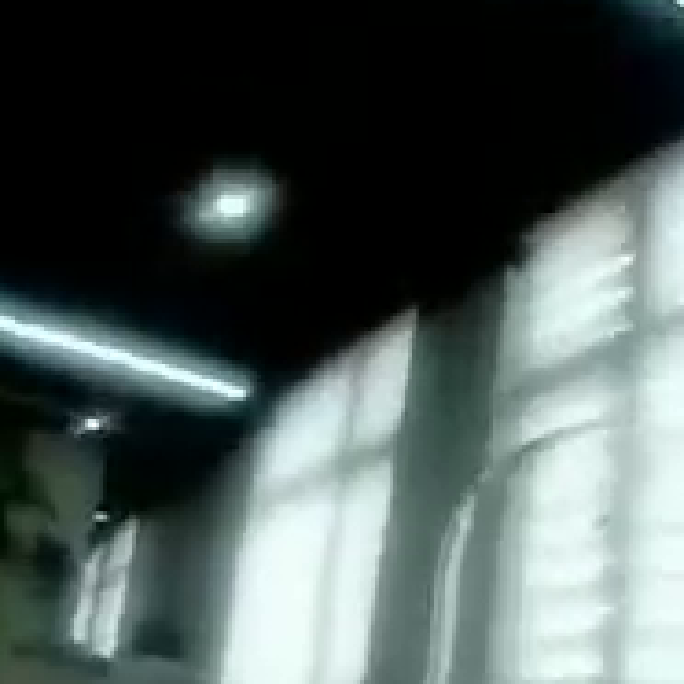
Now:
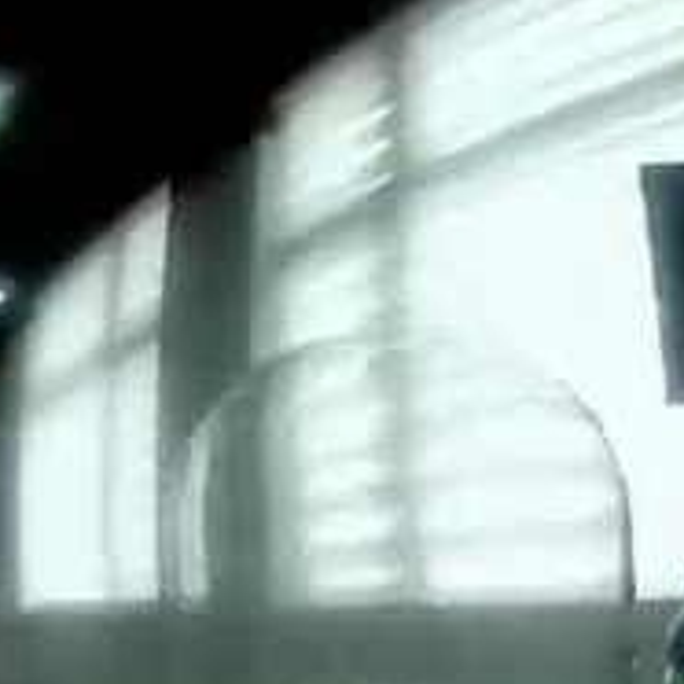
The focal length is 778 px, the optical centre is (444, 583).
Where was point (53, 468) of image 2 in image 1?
[272, 566]
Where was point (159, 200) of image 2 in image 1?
[405, 324]
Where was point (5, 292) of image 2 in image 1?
[245, 390]
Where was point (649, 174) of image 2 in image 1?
out of view
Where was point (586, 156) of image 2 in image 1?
out of view
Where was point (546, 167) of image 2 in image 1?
out of view
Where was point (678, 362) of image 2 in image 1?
out of view
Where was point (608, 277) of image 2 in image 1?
out of view
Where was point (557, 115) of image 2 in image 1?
out of view
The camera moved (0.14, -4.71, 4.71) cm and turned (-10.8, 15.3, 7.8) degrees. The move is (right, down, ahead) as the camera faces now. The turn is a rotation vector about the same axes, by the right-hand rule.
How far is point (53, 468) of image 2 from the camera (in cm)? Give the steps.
Match in image 1: (272, 566)
Lens distortion: too large to triangulate
Depth: about 346.7 cm
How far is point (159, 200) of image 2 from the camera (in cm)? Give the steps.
Match in image 1: (405, 324)
Lens distortion: too large to triangulate
Depth: about 292.6 cm
